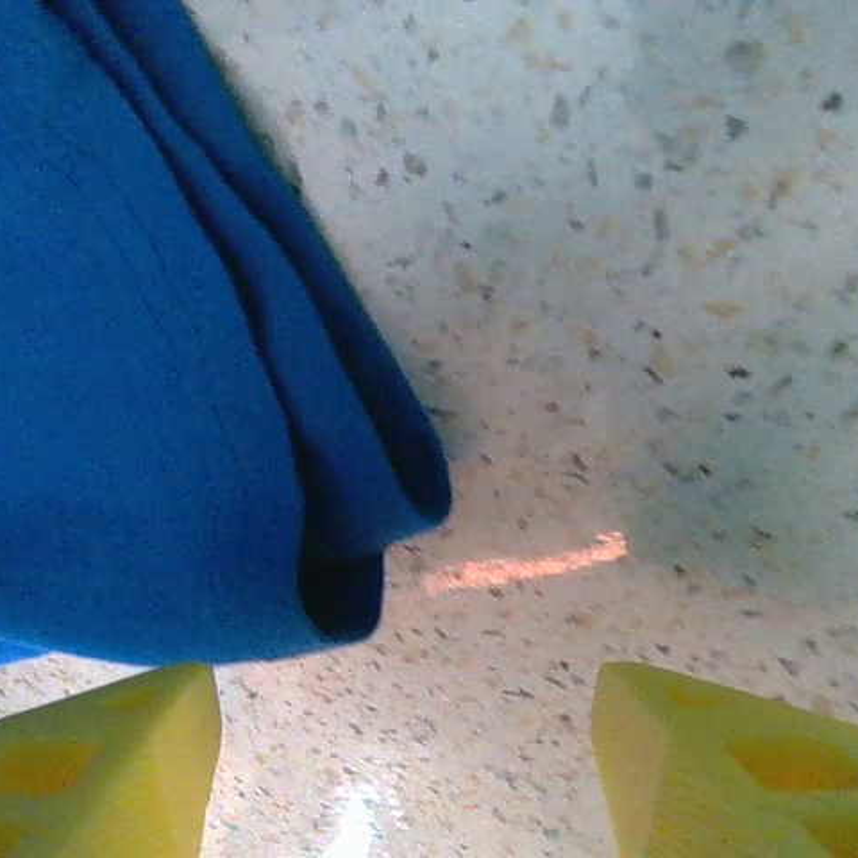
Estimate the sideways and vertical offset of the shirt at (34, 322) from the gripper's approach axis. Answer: Left by 6.3 cm, up by 3.7 cm.
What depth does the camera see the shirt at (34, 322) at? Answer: 11.9 cm.
